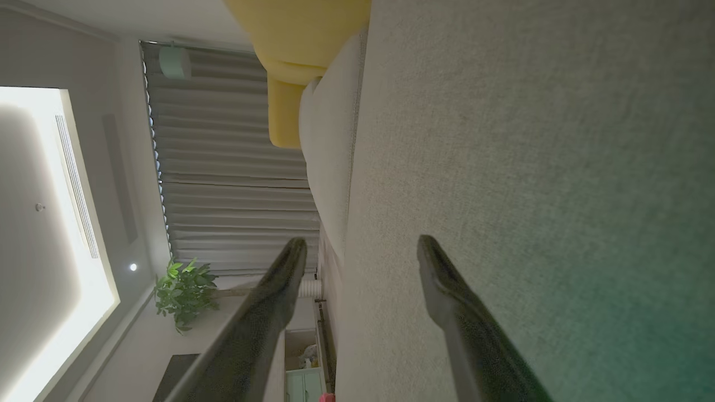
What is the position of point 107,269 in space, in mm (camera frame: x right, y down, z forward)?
(-2652, 488, 2835)

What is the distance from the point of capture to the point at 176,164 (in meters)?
3.377

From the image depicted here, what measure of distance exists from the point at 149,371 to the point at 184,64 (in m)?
2.976

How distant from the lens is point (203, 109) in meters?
3.219

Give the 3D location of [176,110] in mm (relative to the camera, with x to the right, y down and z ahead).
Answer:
(-2120, -1322, 3163)

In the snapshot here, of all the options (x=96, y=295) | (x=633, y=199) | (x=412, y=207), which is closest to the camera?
(x=633, y=199)

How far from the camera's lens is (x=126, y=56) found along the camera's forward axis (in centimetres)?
283.0

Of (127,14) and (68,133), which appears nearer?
(127,14)

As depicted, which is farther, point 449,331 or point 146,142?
point 146,142

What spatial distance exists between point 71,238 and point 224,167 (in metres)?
1.662

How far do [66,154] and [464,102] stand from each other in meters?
3.392

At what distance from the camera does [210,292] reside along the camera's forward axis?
3374 millimetres

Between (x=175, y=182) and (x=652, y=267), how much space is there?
164.35 inches

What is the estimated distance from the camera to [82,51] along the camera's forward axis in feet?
7.808

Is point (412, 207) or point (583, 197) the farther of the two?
point (412, 207)

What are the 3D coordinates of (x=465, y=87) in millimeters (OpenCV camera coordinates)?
(54, -68, 137)

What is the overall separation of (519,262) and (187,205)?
13.681 ft

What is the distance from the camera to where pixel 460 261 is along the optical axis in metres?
0.140

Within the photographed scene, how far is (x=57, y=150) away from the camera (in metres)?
2.198

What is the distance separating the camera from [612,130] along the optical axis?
0.255 feet

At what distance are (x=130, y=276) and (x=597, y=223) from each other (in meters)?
4.297

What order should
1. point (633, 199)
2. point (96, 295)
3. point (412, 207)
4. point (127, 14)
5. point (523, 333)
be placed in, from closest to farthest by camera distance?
point (633, 199) < point (523, 333) < point (412, 207) < point (127, 14) < point (96, 295)

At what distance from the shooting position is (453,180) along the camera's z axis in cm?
14.6
